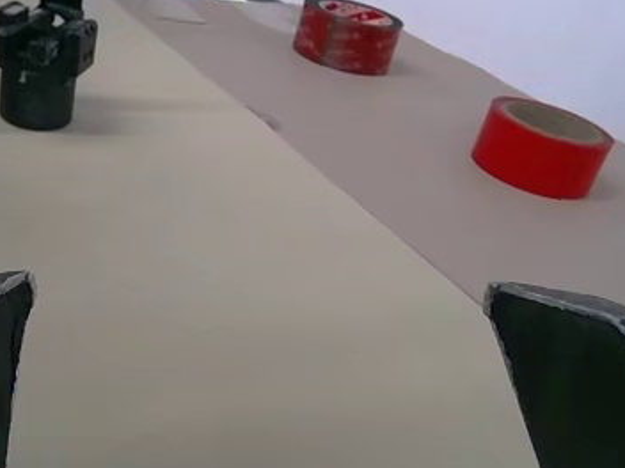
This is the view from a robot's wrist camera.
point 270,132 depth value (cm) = 51
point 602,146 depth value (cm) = 54
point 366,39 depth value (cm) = 69
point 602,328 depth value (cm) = 8
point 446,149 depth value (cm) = 57
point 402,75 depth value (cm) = 75
